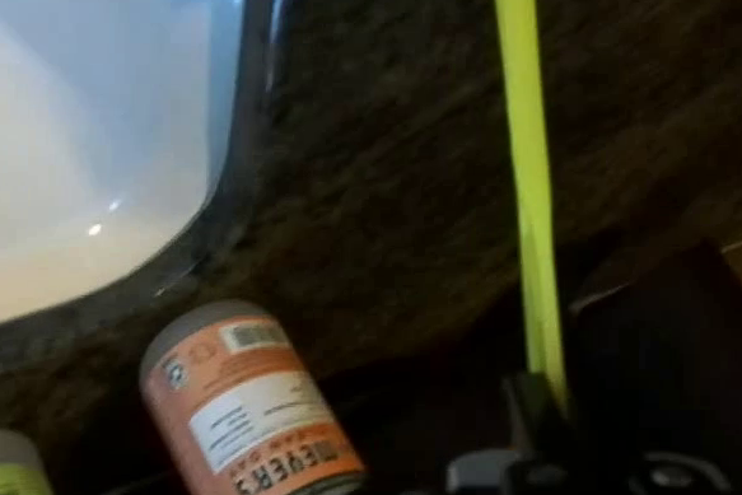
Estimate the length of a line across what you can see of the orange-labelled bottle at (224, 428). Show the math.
Actual span ~ 6.6 cm
Edge pixels: (173, 458), (311, 377)
Apparent span = sqrt((311 - 173)**2 + (458 - 377)**2) = 160 px
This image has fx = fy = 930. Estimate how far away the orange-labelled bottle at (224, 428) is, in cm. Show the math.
Depth = focal length * actual span / apparent span = 930 * 6.6 / 160 = 38.4 cm
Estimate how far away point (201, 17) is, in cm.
32.4
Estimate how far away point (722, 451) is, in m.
0.488
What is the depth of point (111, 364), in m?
0.408
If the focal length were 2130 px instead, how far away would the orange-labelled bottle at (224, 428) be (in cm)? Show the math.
Depth = focal length * actual span / apparent span = 2130 * 6.6 / 160 = 87.9 cm
